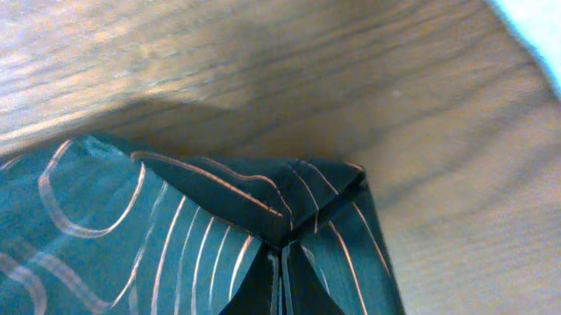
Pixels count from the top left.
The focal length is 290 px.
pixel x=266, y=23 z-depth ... 11.7 centimetres
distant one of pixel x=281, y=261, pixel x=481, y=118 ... pixel x=481, y=118
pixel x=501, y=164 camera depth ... 11.6 centimetres
